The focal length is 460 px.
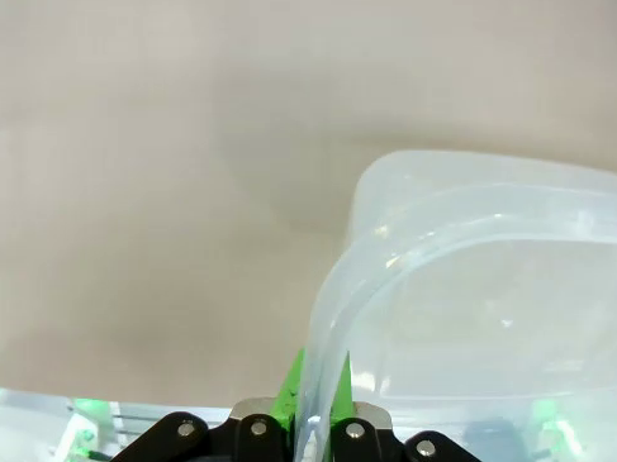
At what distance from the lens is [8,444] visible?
1.361ft

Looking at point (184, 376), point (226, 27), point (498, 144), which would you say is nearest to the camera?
point (226, 27)

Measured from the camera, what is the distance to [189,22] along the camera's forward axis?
28.5 centimetres

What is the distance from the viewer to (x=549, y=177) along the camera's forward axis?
12.65 inches

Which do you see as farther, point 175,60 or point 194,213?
point 194,213

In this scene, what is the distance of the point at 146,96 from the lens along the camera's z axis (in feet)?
0.98

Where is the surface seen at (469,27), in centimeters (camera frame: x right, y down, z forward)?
(11.4, -14.6, 29.2)

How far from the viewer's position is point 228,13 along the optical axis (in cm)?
28.5

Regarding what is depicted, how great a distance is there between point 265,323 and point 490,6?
29.7cm

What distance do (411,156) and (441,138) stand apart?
0.03m

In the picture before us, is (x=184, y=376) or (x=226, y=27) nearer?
(x=226, y=27)

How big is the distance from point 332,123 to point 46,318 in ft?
0.94

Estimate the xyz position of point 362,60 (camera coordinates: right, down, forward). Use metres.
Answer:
(0.038, -0.117, 0.299)

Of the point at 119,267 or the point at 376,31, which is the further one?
the point at 119,267

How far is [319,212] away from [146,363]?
0.646ft

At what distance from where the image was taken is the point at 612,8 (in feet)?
0.94

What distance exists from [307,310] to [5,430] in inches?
16.27

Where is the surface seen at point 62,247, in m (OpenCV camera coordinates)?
(-0.195, 0.010, 0.330)

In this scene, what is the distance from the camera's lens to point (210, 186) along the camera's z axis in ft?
1.06

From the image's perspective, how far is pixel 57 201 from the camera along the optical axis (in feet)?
1.05

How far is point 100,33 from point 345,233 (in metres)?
0.23

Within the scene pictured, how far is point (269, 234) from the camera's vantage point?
335 millimetres

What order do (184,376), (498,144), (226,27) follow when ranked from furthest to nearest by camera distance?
(184,376)
(498,144)
(226,27)
